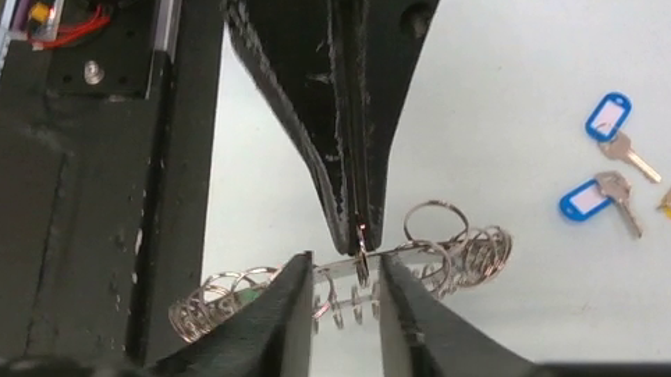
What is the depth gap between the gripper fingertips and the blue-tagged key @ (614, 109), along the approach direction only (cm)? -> 23.6cm
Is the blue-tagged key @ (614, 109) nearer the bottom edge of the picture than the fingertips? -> No
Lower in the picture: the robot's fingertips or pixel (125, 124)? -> The robot's fingertips
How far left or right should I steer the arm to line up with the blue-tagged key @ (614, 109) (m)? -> Right 0.204m
